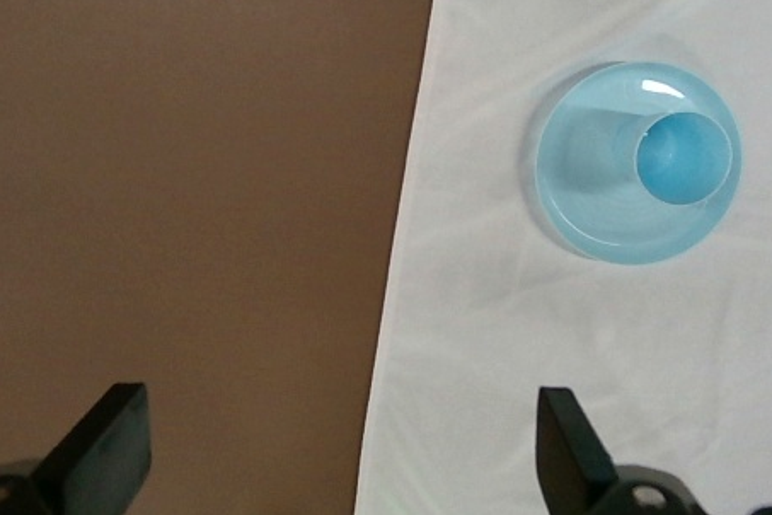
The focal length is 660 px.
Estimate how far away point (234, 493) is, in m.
0.67
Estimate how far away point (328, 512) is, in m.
0.68
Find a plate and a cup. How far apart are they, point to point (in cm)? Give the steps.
Plate: at (592, 208), depth: about 60.9 cm
Cup: at (680, 156), depth: about 56.1 cm
Offset in the image plane: about 7.7 cm
Depth offset = 60.9 - 56.1 = 4.8 cm
Total distance = sqrt(offset in the image plane^2 + depth offset^2) = sqrt(7.7^2 + 4.8^2) = 9.1 cm
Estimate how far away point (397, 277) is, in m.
0.63
